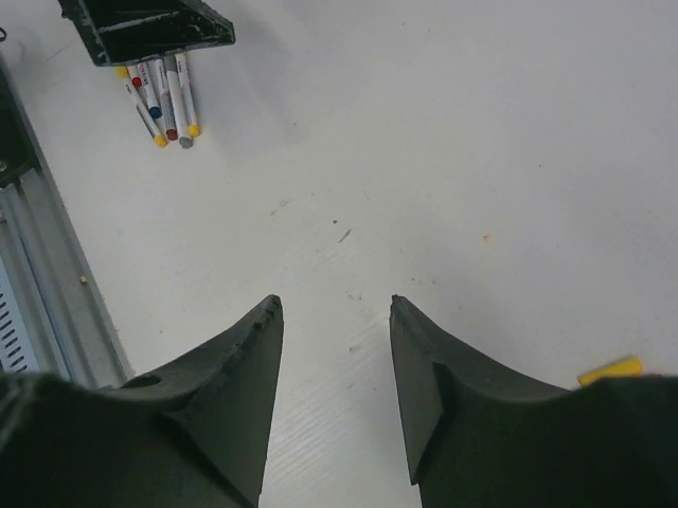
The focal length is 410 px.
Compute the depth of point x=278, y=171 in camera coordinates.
39.2 cm
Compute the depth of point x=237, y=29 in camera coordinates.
44.3 cm
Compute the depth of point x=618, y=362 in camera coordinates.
29.7 cm
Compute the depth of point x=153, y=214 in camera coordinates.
41.1 cm
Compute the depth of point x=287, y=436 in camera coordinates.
33.5 cm
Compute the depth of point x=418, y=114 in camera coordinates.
37.5 cm
